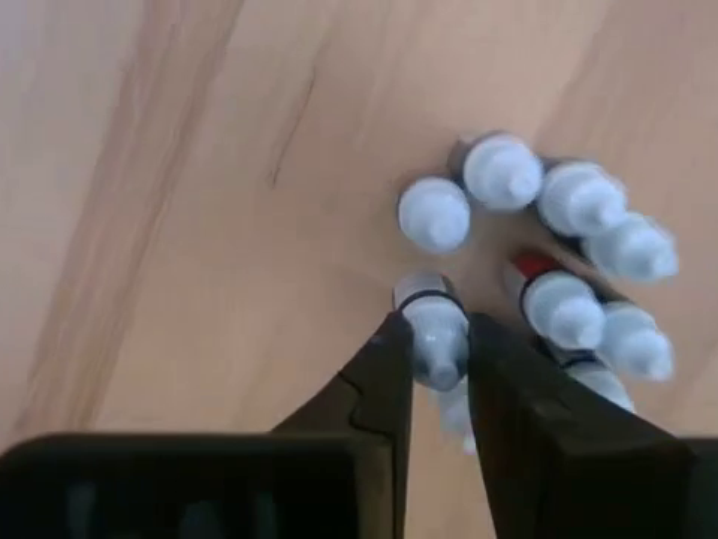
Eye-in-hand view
Prompt: Tell me how far into the scene the point at [534, 80] sits, measured from the camera. A rough figure will do. Don't use digits.
Response: one hundred thirty-eight millimetres

Prompt: Is the point at [156, 63] in front of the point at [572, 223], as seen from the camera?
Response: no

Prompt: How distant is the point at [156, 63] from the point at [572, 223]? A rough figure will do. Don't use digits.
Response: one hundred twenty-one millimetres

Prompt: The point at [649, 449] is how far from the camera? A rough figure will do. Don't use digits.
Response: thirty-six millimetres

